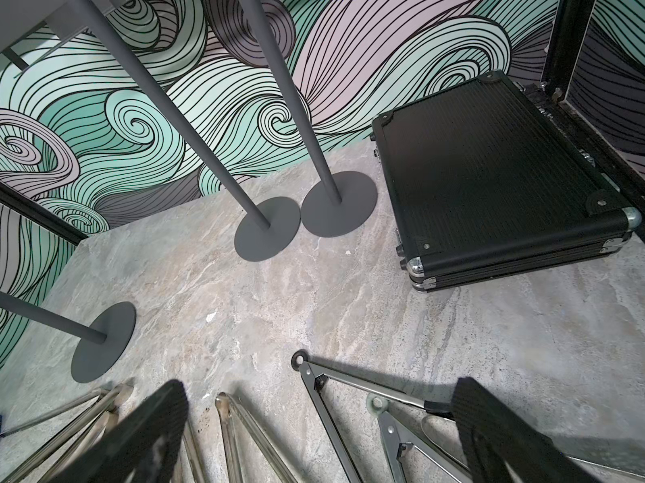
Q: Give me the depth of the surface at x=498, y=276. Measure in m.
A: about 0.321 m
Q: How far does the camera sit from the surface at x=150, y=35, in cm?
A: about 44.5 cm
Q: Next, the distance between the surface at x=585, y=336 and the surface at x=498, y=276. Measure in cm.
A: about 8.6 cm
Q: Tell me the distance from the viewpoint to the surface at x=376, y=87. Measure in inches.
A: about 20.0 in
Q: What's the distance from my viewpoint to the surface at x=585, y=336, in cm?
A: about 27.1 cm
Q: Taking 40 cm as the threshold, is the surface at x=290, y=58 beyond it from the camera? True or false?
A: true
